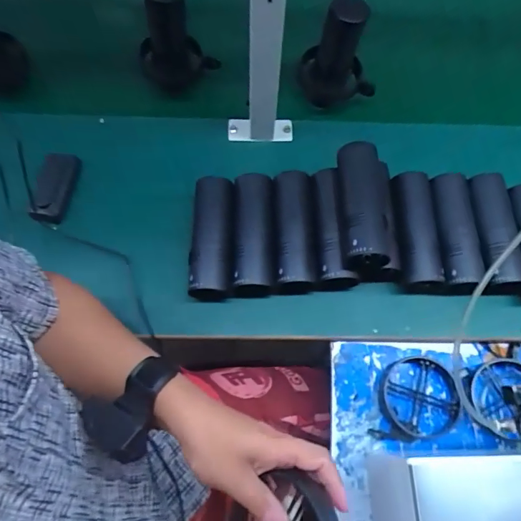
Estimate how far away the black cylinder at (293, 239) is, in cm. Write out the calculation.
Endpoints: (294, 170), (297, 293)
True size ≈ 16.8 cm
Size in pixels = √((297 − 294)² + (293 − 170)²) = 123 px
Focal length ≈ 430 px
Depth = focal length × true size / size in pixels = 430 × 16.8 / 123 = 58.7 cm
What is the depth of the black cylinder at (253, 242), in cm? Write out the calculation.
Endpoints: (253, 173), (253, 297)
True size ≈ 16.8 cm
Size in pixels = 297 − 173 = 124 px
Depth = focal length × true size / size in pixels = 430 × 16.8 / 124 = 58.3 cm
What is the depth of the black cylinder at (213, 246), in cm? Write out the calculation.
Endpoints: (212, 176), (207, 301)
True size ≈ 16.8 cm
Size in pixels = √((212 − 207)² + (301 − 176)²) = 125 px
Depth = focal length × true size / size in pixels = 430 × 16.8 / 125 = 57.8 cm
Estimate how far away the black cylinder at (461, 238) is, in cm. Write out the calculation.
Endpoints: (448, 173), (468, 289)
True size ≈ 16.3 cm
Size in pixels = √((468 − 448)² + (289 − 173)²) = 118 px
Depth = focal length × true size / size in pixels = 430 × 16.3 / 118 = 59.4 cm
